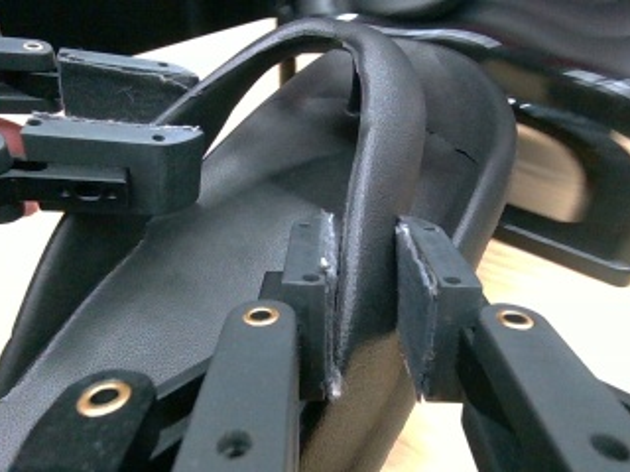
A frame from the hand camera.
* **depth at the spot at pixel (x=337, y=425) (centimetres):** 8.5
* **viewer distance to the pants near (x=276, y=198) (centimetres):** No pants in view
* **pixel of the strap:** (x=375, y=197)
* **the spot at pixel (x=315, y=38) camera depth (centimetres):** 14.5
